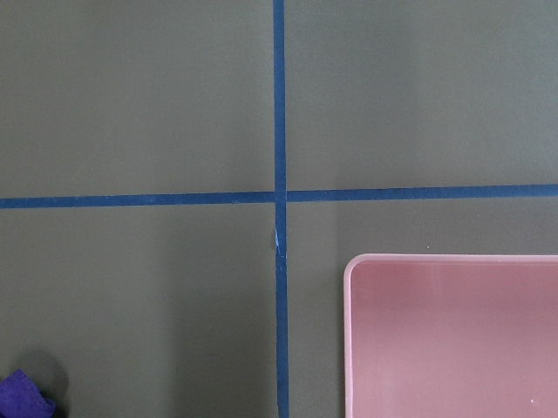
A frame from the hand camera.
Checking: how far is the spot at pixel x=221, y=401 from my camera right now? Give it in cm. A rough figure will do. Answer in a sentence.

From the lens, the spot at pixel x=221, y=401 is about 35 centimetres away.

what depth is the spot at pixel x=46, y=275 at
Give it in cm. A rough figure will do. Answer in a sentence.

The camera sees the spot at pixel x=46, y=275 at a depth of 38 centimetres.

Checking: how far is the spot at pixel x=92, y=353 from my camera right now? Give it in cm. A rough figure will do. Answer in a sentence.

The spot at pixel x=92, y=353 is at a depth of 37 centimetres.

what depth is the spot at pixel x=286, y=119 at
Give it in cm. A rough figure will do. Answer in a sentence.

Along the camera's viewing axis, the spot at pixel x=286, y=119 is 37 centimetres out.

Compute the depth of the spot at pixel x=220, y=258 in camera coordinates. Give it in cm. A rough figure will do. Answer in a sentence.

The camera is separated from the spot at pixel x=220, y=258 by 36 centimetres.

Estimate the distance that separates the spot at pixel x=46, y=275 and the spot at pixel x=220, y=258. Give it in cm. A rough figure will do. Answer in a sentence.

Measured point to point, the spot at pixel x=46, y=275 and the spot at pixel x=220, y=258 are 17 centimetres apart.

